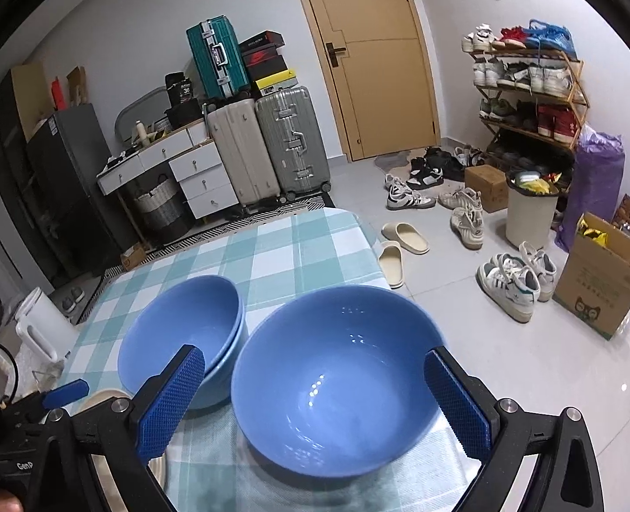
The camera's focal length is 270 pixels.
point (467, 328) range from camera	3 feet
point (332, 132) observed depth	8 feet
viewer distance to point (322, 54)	7 feet
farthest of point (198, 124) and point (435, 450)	Point (198, 124)
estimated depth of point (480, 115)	5 feet
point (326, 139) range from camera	8 feet
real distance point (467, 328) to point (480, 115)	5 feet
